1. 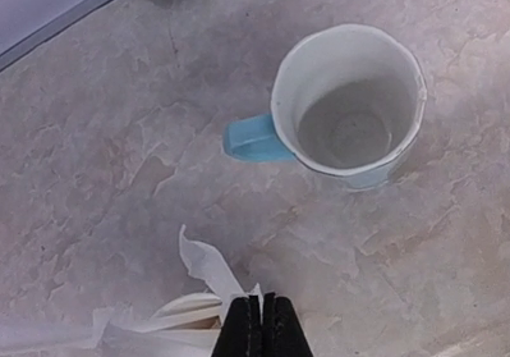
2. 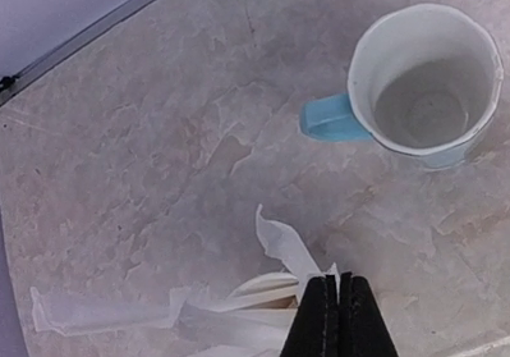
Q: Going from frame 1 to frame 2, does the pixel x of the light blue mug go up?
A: yes
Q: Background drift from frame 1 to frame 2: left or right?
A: right
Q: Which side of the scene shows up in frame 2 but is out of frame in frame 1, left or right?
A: left
